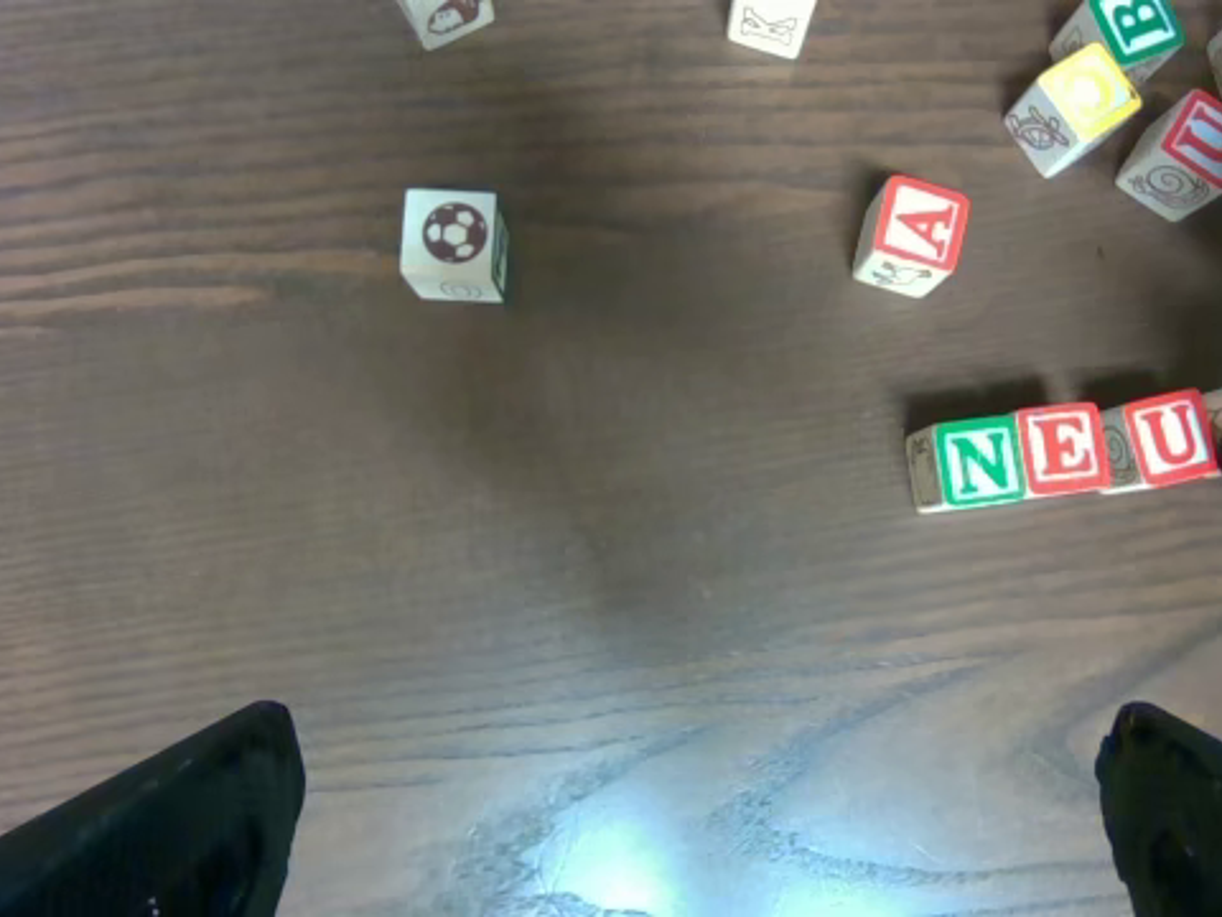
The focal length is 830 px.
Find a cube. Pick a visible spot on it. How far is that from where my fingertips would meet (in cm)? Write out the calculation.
Where the fingertips would meet: pixel (684, 752), depth ≈ 9.5 cm
Cube: pixel (1080, 100), depth ≈ 29.8 cm
Ahead = object depth - fingertip depth = 29.8 - 9.5 = 20.3 cm
Right of the fingertips ≈ 14.2 cm
Down from the fingertips ≈ -16.4 cm
Distance = √(ahead² + right² + down²) = √(20.3² + 14.2² + (-16.4)²) = 29.7 cm
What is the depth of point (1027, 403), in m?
0.315
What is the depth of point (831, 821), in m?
0.291
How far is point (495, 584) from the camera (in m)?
0.292
